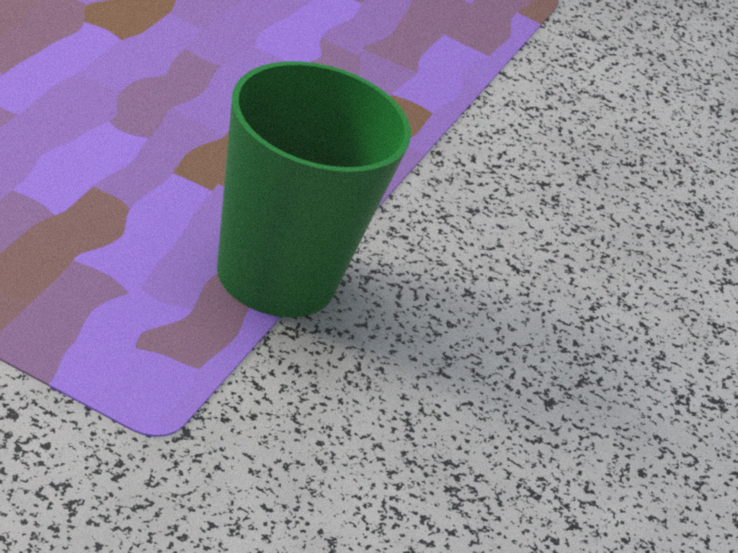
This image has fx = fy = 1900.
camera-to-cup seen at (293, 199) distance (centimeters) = 82.5
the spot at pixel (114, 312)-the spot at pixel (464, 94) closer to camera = spot at pixel (114, 312)
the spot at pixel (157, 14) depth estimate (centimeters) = 105.0
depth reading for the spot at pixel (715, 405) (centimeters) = 91.0
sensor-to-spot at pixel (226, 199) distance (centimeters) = 85.8
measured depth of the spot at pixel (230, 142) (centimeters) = 83.9
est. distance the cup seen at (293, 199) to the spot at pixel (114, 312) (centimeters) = 9.9
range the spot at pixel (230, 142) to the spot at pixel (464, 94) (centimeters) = 25.8
